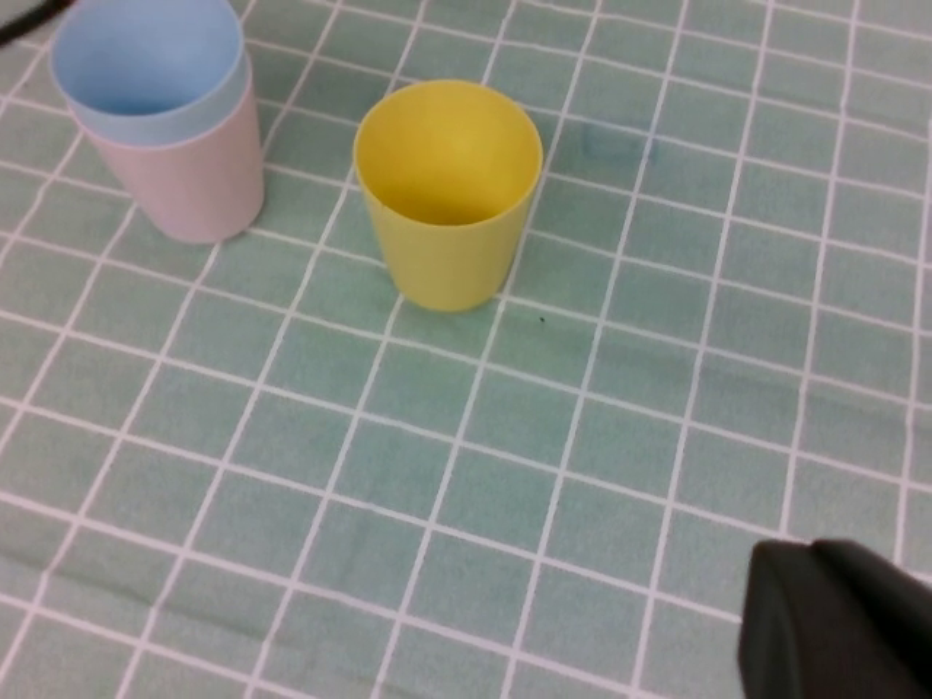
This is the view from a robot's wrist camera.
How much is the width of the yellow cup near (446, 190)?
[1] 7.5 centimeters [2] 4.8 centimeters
[1] 7.5 centimeters
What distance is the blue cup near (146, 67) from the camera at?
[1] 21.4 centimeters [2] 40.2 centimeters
[2] 40.2 centimeters
